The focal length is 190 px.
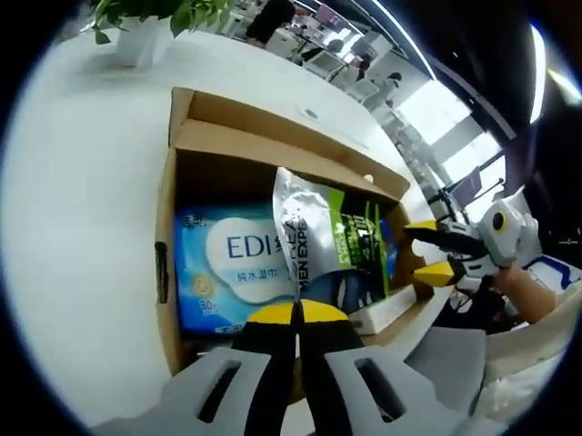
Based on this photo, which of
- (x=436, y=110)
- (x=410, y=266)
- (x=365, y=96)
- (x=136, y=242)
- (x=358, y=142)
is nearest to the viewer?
(x=136, y=242)

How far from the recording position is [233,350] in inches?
2.18

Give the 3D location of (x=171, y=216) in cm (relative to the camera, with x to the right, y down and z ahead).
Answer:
(-7.9, 0.0, 10.1)

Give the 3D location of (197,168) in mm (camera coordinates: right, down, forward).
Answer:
(-69, -33, 117)

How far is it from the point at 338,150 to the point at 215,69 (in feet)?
1.208

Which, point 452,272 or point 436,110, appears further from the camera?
point 436,110

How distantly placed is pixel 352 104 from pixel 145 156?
0.998 metres

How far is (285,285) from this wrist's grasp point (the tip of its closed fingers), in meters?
0.033

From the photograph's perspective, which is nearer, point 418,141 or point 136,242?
point 136,242

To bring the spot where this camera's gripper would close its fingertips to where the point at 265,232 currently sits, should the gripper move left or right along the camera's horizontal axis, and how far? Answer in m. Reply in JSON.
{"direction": "left", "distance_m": 0.025}

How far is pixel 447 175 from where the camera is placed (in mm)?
3480

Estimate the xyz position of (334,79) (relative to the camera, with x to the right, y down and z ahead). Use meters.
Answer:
(0.619, -2.357, 2.660)

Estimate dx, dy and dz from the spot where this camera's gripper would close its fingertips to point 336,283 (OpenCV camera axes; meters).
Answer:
(0.036, 0.007, 0.031)

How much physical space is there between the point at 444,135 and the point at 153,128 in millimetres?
5474

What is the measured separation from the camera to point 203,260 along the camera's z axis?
0.130m

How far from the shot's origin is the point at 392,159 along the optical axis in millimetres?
735

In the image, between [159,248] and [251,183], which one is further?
[251,183]

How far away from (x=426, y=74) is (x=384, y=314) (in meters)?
6.444

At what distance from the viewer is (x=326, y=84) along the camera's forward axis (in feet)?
2.699

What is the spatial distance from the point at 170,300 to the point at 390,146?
1.040 m

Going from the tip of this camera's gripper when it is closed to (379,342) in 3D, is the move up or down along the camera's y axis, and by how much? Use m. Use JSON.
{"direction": "down", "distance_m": 0.054}

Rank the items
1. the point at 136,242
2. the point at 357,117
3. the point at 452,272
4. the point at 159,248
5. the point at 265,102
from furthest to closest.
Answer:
the point at 357,117, the point at 265,102, the point at 452,272, the point at 136,242, the point at 159,248

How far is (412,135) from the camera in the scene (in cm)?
382.7

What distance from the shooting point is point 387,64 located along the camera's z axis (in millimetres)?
4094

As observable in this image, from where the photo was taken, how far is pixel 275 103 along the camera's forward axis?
1.279ft

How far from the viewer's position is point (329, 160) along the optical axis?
13.66 inches

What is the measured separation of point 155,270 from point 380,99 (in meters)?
3.917
